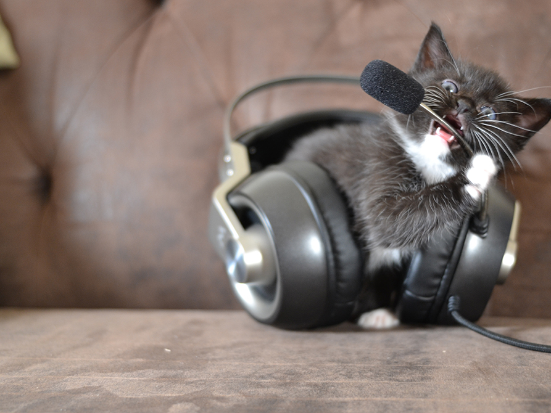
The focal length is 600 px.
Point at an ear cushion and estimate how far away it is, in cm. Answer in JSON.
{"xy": [335, 239], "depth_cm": 36.4}
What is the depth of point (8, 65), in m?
0.502
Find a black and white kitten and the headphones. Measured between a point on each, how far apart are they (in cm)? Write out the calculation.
Black and white kitten: at (422, 164), depth: about 39.9 cm
Headphones: at (319, 237), depth: about 36.0 cm
Gap across the image: about 8.5 cm
Depth gap = 39.9 - 36.0 = 3.9 cm
Straight-line distance = sqrt(gap across the image^2 + depth gap^2) = sqrt(8.5^2 + 3.9^2) = 9.4 cm
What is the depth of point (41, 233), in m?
0.502
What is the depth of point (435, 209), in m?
0.368
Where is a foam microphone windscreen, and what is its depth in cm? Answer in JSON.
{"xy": [392, 86], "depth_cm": 32.1}
